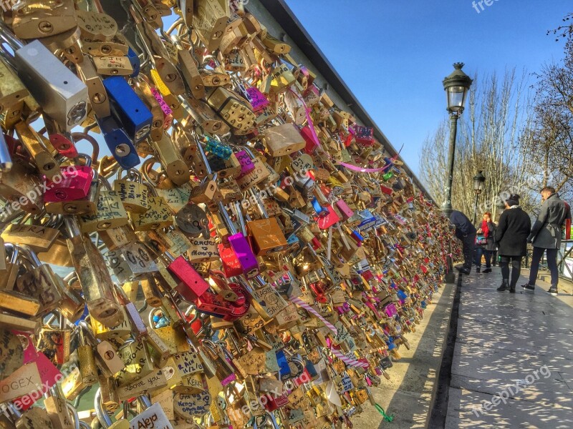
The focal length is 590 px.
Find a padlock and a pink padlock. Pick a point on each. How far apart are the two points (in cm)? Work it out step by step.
Padlock: pixel (92, 277), depth ≈ 36.9 cm
Pink padlock: pixel (71, 182), depth ≈ 36.8 cm
Difference in the image plane ≈ 6.0 cm
Depth difference = 36.9 − 36.8 = 0.1 cm
Straight-line distance = √(difference in the image plane² + depth difference²) = √(6.0² + 0.1²) = 6.0 cm
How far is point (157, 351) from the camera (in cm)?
42.1
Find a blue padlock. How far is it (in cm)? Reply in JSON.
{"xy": [128, 108], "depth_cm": 39.9}
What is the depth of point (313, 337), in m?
0.714
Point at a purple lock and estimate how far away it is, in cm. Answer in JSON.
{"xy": [244, 254], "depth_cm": 49.9}
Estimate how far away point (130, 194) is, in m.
0.414
